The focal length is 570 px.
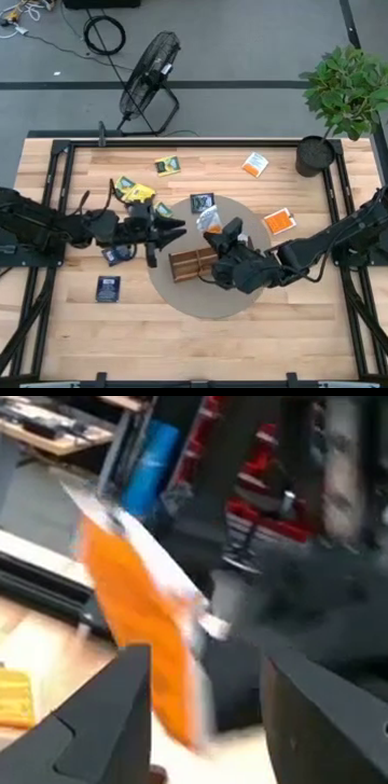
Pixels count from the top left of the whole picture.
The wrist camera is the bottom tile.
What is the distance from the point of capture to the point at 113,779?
0.216ft

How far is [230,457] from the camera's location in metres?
0.53

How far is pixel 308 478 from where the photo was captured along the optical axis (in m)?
0.22

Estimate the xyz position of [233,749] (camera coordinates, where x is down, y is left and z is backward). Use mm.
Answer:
(146, -35, -521)

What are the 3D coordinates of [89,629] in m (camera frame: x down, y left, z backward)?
(0.042, 0.112, -0.598)

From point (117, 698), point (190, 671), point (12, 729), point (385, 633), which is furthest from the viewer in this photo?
point (12, 729)

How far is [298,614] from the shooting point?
0.669ft

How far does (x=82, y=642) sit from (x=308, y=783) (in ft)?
1.69

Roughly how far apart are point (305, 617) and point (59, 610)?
0.45 metres

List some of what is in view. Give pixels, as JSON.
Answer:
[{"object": "held sachet", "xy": [145, 633]}]

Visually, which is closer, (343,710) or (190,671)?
(343,710)

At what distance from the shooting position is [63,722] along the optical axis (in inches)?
2.83

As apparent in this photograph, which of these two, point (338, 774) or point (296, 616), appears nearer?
point (338, 774)

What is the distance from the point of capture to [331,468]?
202 millimetres

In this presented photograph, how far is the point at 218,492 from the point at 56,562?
281 mm

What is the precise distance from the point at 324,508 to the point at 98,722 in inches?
6.24

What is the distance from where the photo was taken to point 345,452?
198 mm

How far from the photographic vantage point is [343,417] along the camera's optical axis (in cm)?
19.5
